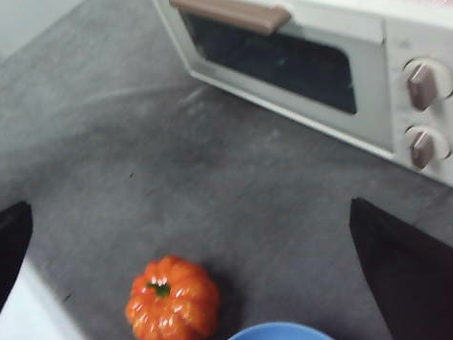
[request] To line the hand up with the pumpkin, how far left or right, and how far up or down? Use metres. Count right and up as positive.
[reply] (-0.015, -0.214)
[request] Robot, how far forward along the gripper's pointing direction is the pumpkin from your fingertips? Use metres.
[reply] 0.175
